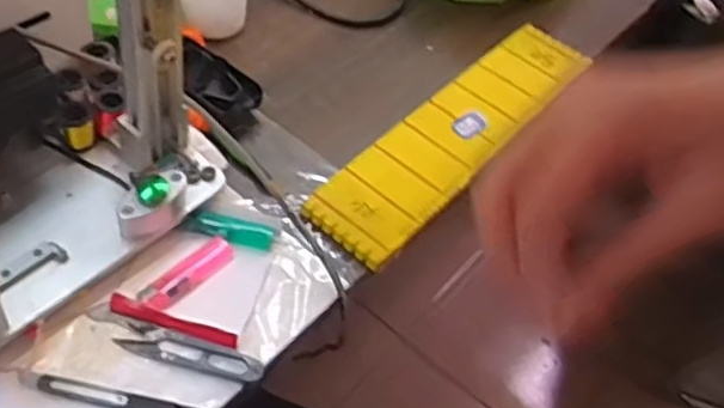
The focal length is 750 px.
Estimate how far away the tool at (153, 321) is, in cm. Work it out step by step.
Opposite edges: (94, 307), (237, 336)
True size across the view ~ 10.1 cm
Size in pixels = sqrt((237 - 94)**2 + (336 - 307)**2) = 146 px
Depth = focal length * true size / size in pixels = 750 * 10.1 / 146 = 51.9 cm
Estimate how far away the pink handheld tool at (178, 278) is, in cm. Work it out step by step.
Opposite edges: (145, 306), (229, 244)
True size across the view ~ 7.6 cm
Size in pixels = sqrt((229 - 145)**2 + (306 - 244)**2) = 104 px
Depth = focal length * true size / size in pixels = 750 * 7.6 / 104 = 54.8 cm
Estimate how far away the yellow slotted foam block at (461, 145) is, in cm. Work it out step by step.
Opposite edges: (335, 240), (553, 37)
True size across the view ~ 26.2 cm
Size in pixels = sqrt((553 - 335)**2 + (240 - 37)**2) = 298 px
Depth = focal length * true size / size in pixels = 750 * 26.2 / 298 = 65.9 cm
